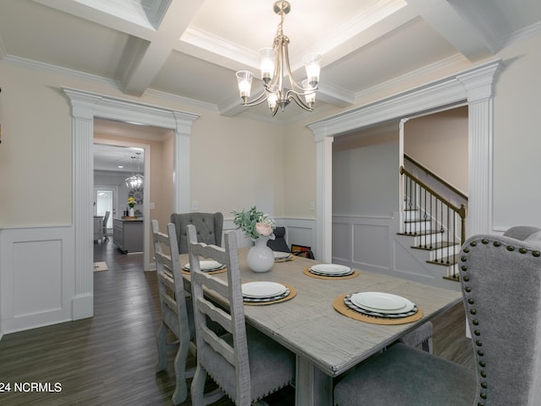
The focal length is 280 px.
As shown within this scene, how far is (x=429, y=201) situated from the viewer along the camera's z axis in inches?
189

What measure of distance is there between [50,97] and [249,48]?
2008 mm

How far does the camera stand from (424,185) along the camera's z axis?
414 centimetres

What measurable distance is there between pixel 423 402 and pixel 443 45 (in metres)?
2.53

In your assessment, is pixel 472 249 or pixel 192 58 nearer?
pixel 472 249

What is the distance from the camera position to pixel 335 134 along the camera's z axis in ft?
12.0

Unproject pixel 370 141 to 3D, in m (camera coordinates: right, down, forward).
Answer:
(1.62, -1.00, 4.43)

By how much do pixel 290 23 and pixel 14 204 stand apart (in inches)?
113

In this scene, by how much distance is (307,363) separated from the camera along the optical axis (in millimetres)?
1055

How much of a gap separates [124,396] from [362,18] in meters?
2.92

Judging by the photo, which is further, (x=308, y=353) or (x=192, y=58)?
(x=192, y=58)

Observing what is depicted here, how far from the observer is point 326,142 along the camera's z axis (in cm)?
375

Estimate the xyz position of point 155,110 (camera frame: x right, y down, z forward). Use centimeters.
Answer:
(-136, -109, 335)

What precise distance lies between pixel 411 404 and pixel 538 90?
7.73 ft

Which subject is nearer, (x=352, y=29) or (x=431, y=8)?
(x=431, y=8)

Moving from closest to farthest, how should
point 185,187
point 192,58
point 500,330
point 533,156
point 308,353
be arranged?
point 500,330, point 308,353, point 533,156, point 192,58, point 185,187

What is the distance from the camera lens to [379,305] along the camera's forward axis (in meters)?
1.21

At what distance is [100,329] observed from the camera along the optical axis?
264 centimetres

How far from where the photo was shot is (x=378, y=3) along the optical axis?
182 cm

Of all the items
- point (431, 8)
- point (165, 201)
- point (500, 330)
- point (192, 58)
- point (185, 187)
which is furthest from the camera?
point (165, 201)

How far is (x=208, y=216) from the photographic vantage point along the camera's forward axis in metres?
3.21

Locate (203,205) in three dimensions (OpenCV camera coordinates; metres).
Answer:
(-0.88, 0.04, 3.74)

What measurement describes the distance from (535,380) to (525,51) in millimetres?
2461
